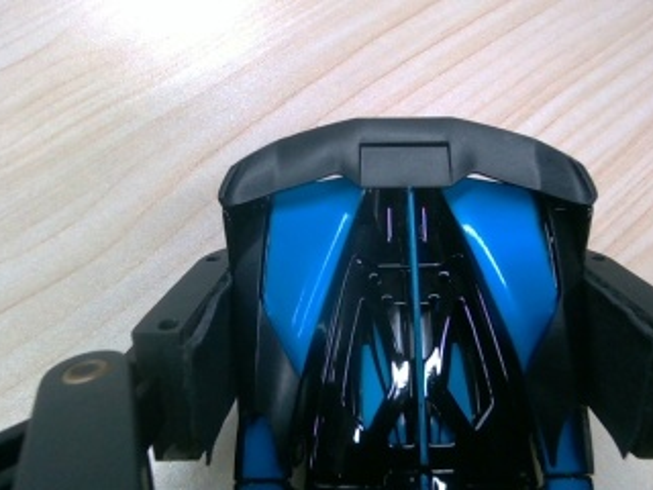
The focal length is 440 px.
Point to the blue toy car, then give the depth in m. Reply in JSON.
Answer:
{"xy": [409, 329], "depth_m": 0.073}

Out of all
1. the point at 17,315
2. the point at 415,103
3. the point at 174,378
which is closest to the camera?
the point at 174,378

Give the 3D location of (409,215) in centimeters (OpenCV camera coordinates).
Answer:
(1.4, -0.5, 7.5)

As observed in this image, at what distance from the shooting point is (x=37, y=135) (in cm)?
13.2

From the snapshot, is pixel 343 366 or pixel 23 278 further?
pixel 23 278

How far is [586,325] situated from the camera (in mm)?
74

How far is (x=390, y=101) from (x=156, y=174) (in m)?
0.074

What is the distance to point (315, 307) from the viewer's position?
74 millimetres

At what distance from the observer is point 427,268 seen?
0.075 meters

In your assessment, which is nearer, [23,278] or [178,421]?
[178,421]

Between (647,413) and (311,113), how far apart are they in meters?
0.113

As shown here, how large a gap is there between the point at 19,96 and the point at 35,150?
0.065 ft

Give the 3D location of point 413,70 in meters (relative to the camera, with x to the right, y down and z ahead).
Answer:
(0.029, -0.058, 0.144)

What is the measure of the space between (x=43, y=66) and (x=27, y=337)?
0.273ft

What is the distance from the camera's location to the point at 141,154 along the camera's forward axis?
131 millimetres

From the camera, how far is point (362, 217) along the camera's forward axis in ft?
0.249

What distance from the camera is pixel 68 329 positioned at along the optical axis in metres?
0.113

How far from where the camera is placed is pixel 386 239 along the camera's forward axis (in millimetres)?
76
